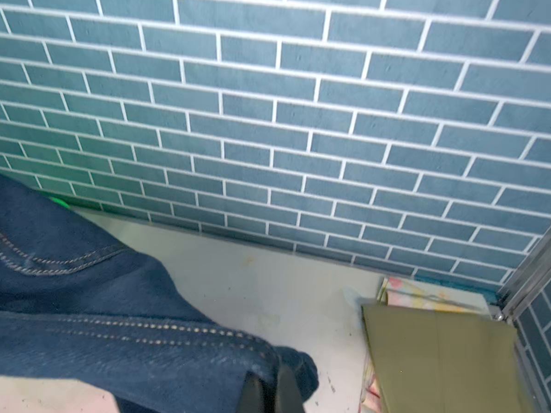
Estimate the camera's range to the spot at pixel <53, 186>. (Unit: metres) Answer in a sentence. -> The spot at pixel <53, 186> has a depth from the camera of 0.724 m.
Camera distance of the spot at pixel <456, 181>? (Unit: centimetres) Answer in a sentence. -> The distance between the lens and the spot at pixel <456, 181> is 52.4 cm.
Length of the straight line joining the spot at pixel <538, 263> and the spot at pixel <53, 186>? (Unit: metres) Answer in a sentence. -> The actual distance between the spot at pixel <538, 263> and the spot at pixel <53, 186> is close to 1.006 m.
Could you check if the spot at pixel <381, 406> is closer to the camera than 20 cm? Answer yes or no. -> No.
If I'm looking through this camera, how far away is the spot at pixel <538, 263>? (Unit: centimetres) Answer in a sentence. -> The range from the camera to the spot at pixel <538, 263> is 56.1 cm.
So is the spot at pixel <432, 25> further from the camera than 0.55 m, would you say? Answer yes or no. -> No.
